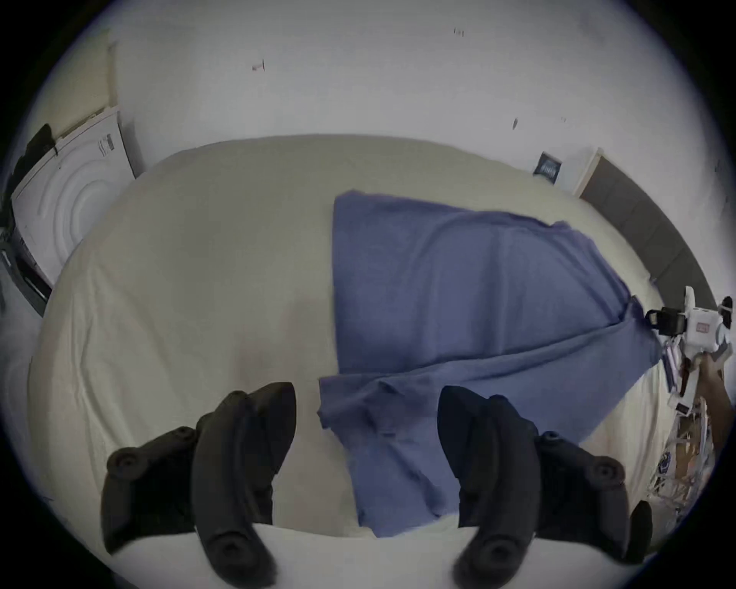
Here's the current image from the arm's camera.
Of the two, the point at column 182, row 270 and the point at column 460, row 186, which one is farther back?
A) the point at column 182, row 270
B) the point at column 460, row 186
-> B) the point at column 460, row 186
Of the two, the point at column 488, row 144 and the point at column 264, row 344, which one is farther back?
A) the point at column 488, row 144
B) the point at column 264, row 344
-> A) the point at column 488, row 144
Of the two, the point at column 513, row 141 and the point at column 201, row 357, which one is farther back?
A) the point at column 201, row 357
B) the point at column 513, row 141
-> B) the point at column 513, row 141
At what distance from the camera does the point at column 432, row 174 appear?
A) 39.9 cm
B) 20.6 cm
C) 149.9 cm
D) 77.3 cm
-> A) 39.9 cm
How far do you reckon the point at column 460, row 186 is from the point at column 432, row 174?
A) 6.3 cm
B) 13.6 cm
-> A) 6.3 cm
